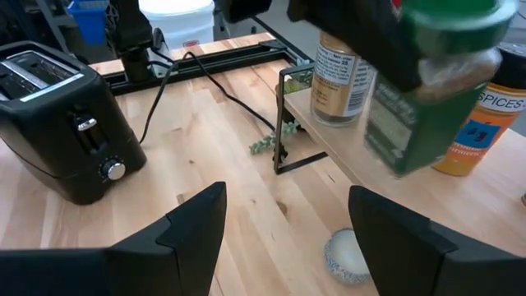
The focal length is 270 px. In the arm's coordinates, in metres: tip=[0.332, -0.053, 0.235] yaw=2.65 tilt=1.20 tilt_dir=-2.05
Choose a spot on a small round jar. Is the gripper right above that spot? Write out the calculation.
Small round jar: pixel (345, 252)
Spot straight below the gripper: below the image
Offset right in the image ≈ 0.074 m
Offset up in the image ≈ 0.080 m
Image right, in the arm's axes = (cos(yaw), sin(yaw)) = (cos(2.65), sin(2.65)) = (-0.882, 0.472)
Image up, in the arm's axes = (-sin(yaw), cos(yaw)) = (-0.472, -0.882)
Move = offset right × image right + offset up × image up = 0.074 × (-0.882, 0.472) + 0.080 × (-0.472, -0.882) = (-0.103, -0.036) m
Goal = tip + move = (0.332, -0.053) + (-0.103, -0.036) = (0.229, -0.089) m
Length of the move = √((-0.103)² + (-0.036)²) = 0.109 m
Lined up (within 0.02 m)? 0.109 ≥ 0.02, so no
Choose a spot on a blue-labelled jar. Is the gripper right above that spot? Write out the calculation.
Blue-labelled jar: pixel (341, 74)
Spot straight below the gripper: below the image
Offset right in the image ≈ 0.059 m
Offset up in the image ≈ 0.157 m
Image right, in the arm's axes = (cos(yaw), sin(yaw)) = (cos(2.65), sin(2.65)) = (-0.882, 0.472)
Image up, in the arm's axes = (-sin(yaw), cos(yaw)) = (-0.472, -0.882)
Move = offset right × image right + offset up × image up = 0.059 × (-0.882, 0.472) + 0.157 × (-0.472, -0.882) = (-0.126, -0.111) m
Goal = tip + move = (0.332, -0.053) + (-0.126, -0.111) = (0.206, -0.164) m
Length of the move = √((-0.126)² + (-0.111)²) = 0.168 m
Lined up (within 0.02 m)? 0.168 ≥ 0.02, so no
